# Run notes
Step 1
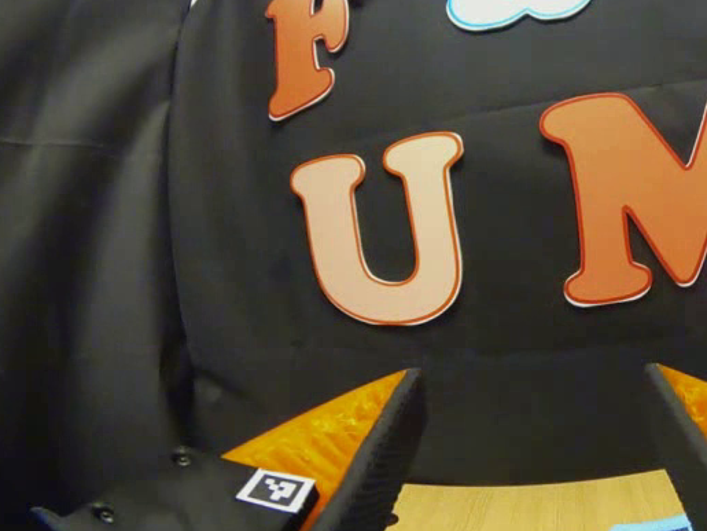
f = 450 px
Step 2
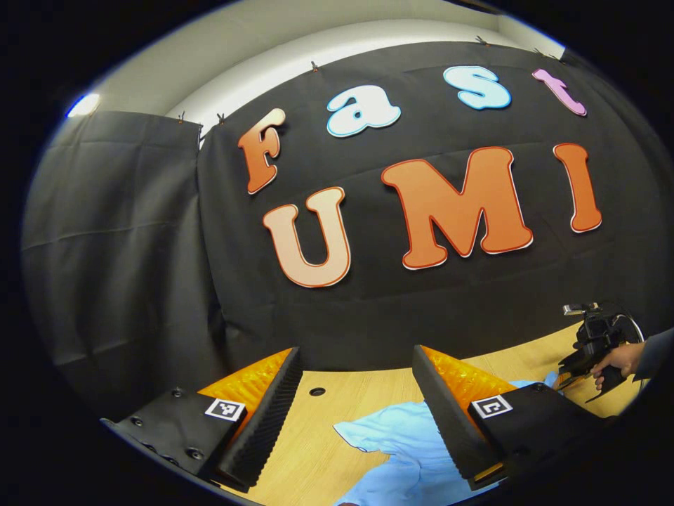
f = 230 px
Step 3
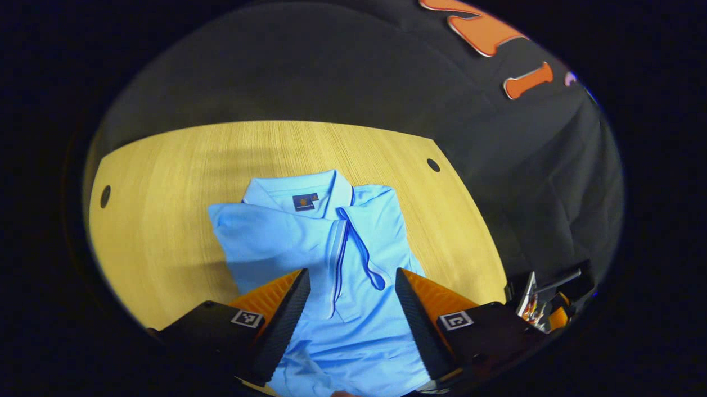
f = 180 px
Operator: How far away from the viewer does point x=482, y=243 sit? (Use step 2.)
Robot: 492 mm
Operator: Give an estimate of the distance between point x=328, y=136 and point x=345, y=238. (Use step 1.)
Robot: 195 mm
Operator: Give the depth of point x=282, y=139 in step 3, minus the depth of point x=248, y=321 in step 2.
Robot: -570 mm
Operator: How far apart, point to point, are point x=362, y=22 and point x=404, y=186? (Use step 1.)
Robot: 344 mm
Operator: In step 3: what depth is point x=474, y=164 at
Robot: 527 mm
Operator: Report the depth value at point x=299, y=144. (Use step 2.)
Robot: 664 mm
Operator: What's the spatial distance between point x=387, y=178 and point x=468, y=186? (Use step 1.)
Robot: 135 mm
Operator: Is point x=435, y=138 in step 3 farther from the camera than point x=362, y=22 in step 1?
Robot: No
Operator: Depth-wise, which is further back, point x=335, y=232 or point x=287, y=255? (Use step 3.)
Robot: Point x=335, y=232
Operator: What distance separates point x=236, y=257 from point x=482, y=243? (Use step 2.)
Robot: 862 mm
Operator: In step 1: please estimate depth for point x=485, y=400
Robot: 666 mm
